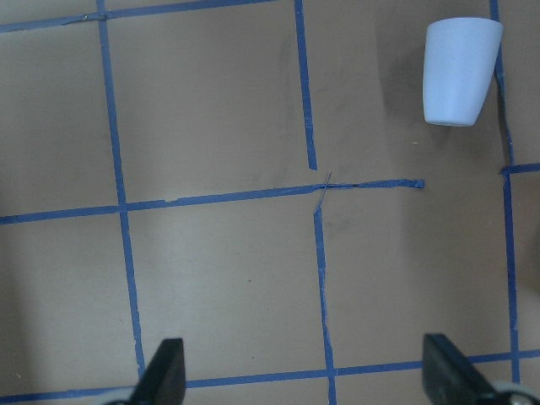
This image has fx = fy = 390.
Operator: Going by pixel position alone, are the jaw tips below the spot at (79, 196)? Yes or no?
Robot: yes
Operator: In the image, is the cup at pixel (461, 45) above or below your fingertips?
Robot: above
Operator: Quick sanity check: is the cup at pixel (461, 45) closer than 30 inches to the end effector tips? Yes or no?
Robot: yes
